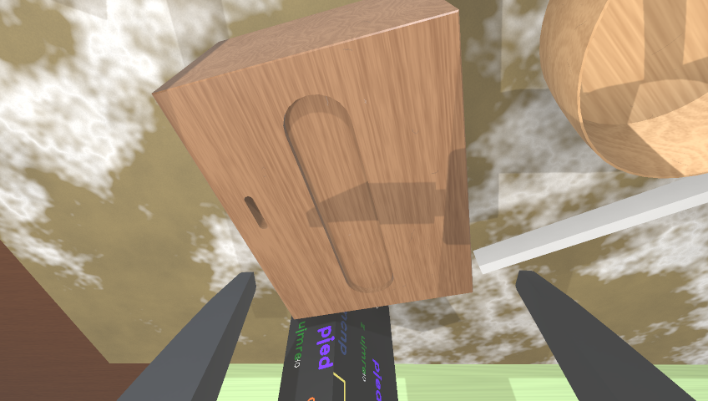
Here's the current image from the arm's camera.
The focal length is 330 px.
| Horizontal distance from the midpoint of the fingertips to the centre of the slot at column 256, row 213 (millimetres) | 57 |
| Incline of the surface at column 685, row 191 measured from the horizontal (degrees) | 90 |
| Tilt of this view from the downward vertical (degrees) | 38 |
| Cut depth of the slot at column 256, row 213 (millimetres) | 6 |
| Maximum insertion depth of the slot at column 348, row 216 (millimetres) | 4 |
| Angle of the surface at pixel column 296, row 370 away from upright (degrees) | 0 |
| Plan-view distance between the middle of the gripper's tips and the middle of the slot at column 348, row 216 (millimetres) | 14 |
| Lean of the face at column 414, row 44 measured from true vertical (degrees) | 90 |
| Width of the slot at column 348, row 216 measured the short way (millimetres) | 26 |
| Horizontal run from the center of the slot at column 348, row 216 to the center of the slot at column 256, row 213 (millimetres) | 42 |
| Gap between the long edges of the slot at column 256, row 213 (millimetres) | 4 |
